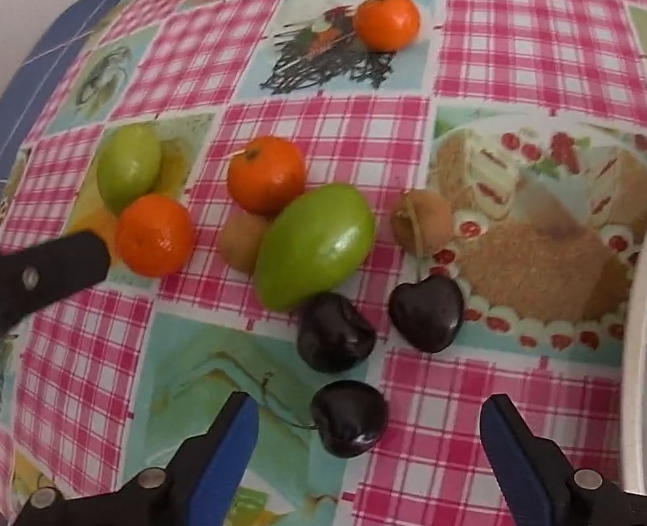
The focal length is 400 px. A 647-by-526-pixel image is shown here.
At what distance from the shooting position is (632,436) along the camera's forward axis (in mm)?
84

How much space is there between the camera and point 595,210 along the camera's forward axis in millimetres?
141

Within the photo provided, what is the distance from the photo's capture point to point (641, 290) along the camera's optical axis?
9.8 centimetres

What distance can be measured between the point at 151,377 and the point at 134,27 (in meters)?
0.350

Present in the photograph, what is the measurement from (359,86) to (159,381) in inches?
7.15

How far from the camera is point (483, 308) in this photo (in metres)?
0.144

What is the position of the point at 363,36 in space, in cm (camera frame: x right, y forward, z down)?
(1.9, 19.5, -12.4)

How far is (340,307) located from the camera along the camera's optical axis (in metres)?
0.141

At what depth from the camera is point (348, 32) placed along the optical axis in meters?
0.222

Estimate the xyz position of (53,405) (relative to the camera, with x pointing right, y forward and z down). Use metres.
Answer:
(-0.170, 0.197, 0.083)

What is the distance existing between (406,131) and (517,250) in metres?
0.077

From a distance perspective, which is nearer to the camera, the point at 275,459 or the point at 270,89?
the point at 275,459

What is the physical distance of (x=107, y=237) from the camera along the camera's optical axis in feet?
0.742

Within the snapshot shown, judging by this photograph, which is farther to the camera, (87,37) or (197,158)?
(87,37)

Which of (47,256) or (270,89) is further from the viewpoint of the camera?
(270,89)

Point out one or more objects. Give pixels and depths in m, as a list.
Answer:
- large green fruit (314, 243): 0.141 m
- lone mandarin (387, 21): 0.182 m
- dark cherry (348, 418): 0.127 m

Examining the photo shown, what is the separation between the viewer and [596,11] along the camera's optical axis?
0.570ft

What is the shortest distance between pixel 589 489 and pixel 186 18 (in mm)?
393
